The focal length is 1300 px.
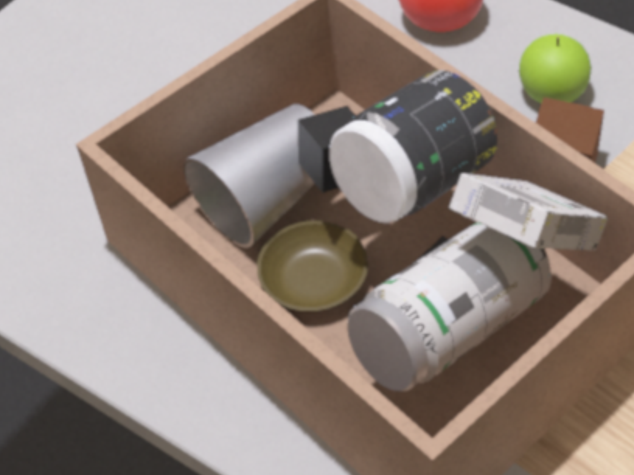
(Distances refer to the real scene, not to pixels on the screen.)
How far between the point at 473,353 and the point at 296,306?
0.465 feet

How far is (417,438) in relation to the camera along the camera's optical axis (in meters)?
0.830

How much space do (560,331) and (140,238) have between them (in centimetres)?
34.2

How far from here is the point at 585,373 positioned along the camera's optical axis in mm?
944

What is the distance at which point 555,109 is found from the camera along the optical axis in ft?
3.552

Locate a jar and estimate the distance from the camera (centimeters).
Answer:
(445, 305), 90.3 centimeters

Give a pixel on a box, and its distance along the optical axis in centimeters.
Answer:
[529,213], 87.1 centimeters

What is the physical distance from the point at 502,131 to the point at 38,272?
395mm

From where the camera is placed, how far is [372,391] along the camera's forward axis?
0.853 m

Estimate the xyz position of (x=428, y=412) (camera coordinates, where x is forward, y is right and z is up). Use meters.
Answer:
(0.974, 0.083, -0.131)

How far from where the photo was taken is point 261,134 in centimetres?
104.9

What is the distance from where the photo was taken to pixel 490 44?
1.211m

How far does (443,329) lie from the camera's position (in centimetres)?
89.8

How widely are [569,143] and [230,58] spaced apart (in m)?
0.286

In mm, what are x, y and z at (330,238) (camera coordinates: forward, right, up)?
(1066, 11, -1)

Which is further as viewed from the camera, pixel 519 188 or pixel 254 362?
pixel 254 362

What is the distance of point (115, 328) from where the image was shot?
1046mm

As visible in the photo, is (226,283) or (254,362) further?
(254,362)

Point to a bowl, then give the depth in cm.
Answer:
[313,266], 105.9 cm
